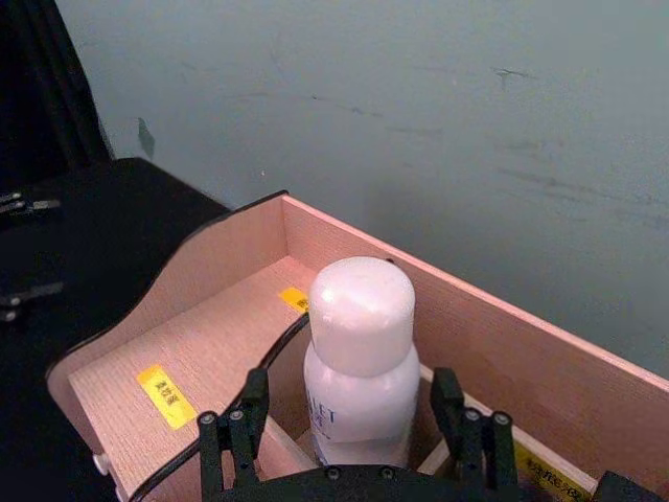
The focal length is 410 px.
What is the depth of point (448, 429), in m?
0.141
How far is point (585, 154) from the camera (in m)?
0.235
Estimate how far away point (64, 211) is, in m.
0.600
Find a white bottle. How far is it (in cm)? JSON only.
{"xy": [361, 361], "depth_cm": 13.3}
